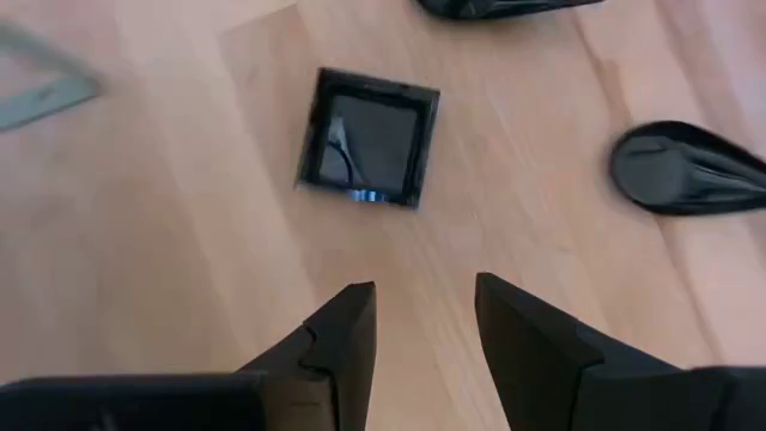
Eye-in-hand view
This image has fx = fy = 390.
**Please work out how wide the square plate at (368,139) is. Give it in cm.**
6.5

